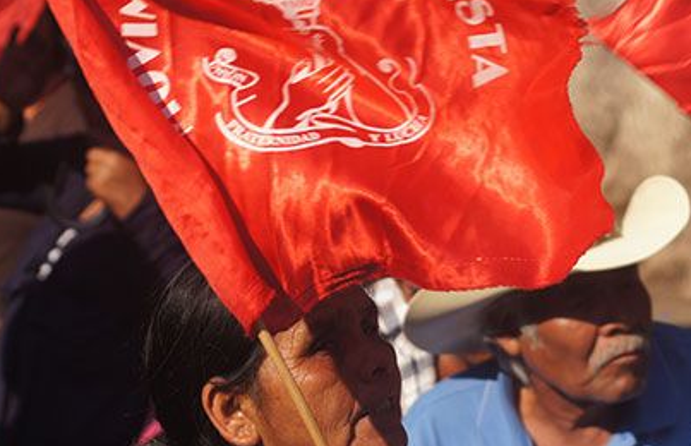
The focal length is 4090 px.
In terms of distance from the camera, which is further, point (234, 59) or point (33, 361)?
point (33, 361)

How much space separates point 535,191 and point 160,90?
2.30ft

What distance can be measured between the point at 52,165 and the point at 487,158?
4830 millimetres

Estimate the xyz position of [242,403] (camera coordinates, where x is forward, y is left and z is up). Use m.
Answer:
(6.76, 0.17, -0.30)

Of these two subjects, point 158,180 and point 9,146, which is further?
point 9,146

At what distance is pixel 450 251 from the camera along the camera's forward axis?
714 centimetres

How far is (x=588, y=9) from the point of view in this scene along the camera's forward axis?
1587 centimetres

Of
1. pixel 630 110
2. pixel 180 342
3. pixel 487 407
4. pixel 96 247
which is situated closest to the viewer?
pixel 180 342

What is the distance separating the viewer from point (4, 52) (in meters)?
11.8

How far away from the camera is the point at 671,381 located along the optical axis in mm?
9363

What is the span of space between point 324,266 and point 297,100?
1.48 feet

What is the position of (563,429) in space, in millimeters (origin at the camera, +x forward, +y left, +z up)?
(9348, -498, -473)

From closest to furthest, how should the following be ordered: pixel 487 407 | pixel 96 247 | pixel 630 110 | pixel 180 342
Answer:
1. pixel 180 342
2. pixel 487 407
3. pixel 96 247
4. pixel 630 110

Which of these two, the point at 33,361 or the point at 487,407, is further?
the point at 33,361

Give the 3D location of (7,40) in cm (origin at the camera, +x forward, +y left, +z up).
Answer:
(1186, 98, 53)

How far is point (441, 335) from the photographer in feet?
32.5

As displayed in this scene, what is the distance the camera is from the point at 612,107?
53.0 feet

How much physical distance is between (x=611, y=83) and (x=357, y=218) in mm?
9048

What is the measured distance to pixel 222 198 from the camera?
7021mm

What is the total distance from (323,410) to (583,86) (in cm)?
953

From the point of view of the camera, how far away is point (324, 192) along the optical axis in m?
7.13

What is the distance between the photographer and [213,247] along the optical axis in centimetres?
681

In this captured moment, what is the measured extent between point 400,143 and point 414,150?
0.03m
